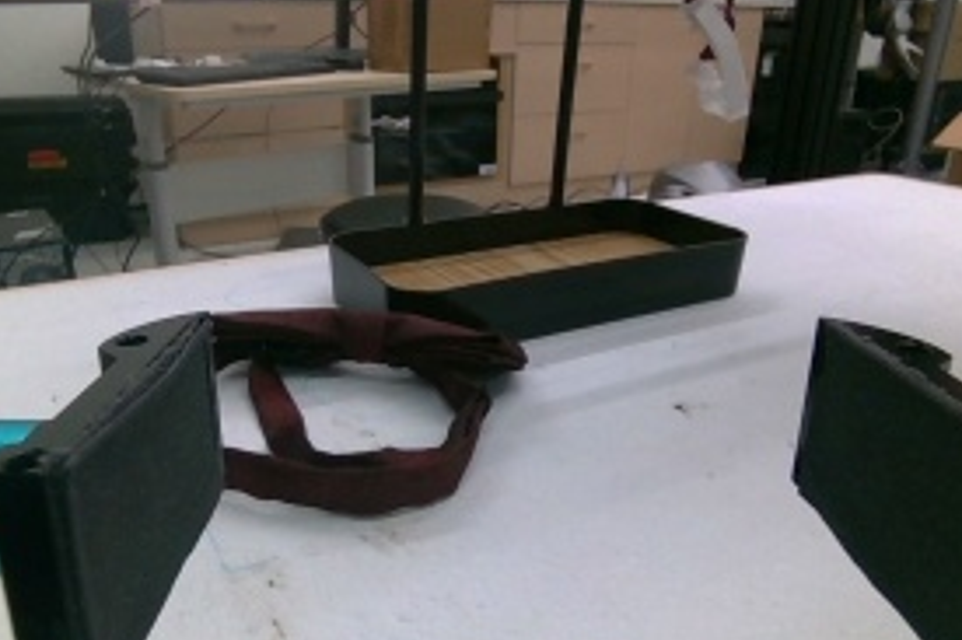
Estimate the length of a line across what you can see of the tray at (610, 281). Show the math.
Actual size ≈ 20.1 cm
Edges: (338, 296), (744, 247)
Size in the image = sqrt((744 - 338)^2 + (296 - 247)^2) = 409 px
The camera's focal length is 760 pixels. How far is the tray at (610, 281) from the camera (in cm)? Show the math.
Distance = focal length * actual size / size in the image = 760 * 20.1 / 409 = 37.3 cm
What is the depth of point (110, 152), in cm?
258.9
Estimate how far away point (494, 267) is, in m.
0.400
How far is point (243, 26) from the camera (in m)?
2.399
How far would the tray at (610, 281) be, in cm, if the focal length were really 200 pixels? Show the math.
Distance = focal length * actual size / size in the image = 200 * 20.1 / 409 = 9.8 cm
